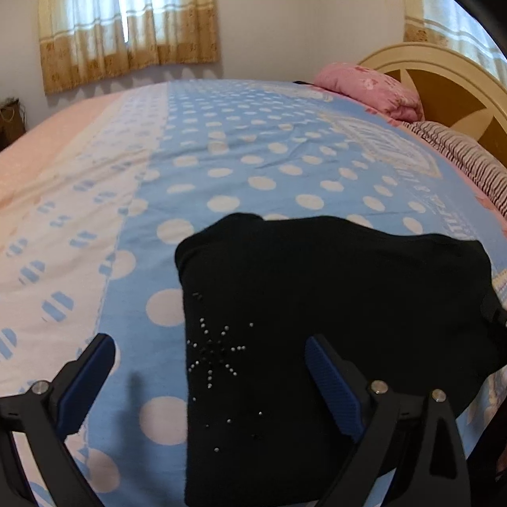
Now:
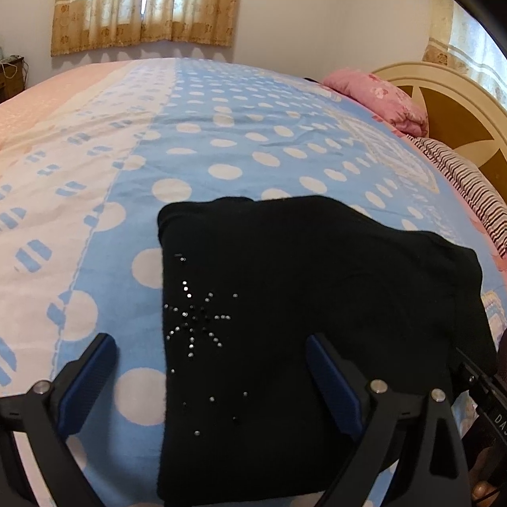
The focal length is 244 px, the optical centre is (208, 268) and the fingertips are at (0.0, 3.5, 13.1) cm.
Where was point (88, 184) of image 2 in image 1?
[99, 233]
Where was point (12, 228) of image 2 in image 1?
[35, 281]
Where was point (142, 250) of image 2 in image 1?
[154, 293]
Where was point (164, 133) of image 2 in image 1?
[163, 171]
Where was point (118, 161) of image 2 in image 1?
[123, 207]
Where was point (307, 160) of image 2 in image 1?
[302, 176]
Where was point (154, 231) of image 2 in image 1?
[166, 273]
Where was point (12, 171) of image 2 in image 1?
[26, 223]
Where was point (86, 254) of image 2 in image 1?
[105, 302]
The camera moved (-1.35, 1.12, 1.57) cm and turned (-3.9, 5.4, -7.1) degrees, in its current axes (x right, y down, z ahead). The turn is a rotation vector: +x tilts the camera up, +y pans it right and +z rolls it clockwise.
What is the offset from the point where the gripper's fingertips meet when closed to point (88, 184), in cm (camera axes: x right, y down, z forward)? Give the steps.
In image 1: (99, 233)
Lens distortion: too large to triangulate
Depth by eye ≈ 18.0 cm
Right of the camera ≈ -10.1 cm
Down from the camera ≈ -7.1 cm
From the fingertips = (right, down, depth) − fingertips = (-10.1, -7.1, 18.0) − (0.0, 3.5, 13.1) = (-10.1, -10.6, 4.9) cm
If I closed now, would that point be between the fingertips? no
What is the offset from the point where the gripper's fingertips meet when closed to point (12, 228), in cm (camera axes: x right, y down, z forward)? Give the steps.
In image 1: (35, 281)
Lens distortion: too large to triangulate
Depth by eye ≈ 14.2 cm
Right of the camera ≈ -15.1 cm
Down from the camera ≈ -3.1 cm
From the fingertips = (right, down, depth) − fingertips = (-15.1, -3.1, 14.2) − (0.0, 3.5, 13.1) = (-15.1, -6.6, 1.1) cm
If I closed now, would that point be between the fingertips? no
